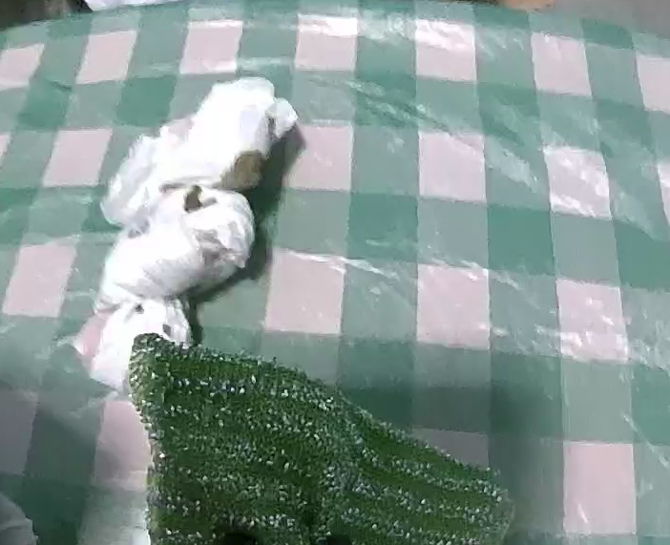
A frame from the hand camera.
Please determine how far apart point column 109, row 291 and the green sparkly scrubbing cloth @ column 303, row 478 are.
12.6 cm
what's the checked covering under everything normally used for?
It's a tablecloth, used to cover and protect a table.
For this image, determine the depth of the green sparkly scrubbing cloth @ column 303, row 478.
11.1 cm
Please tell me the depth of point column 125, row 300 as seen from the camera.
20.5 cm
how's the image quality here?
Soft and a bit grainy, with some glare.
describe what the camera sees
A knotted, stained white plastic bag and a dark green textured cloth with shiny flecks lie on a green and white checked tablecloth.
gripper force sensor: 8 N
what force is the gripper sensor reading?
The gripper force sensor reads 8 N.
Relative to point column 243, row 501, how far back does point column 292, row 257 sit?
13.6 cm
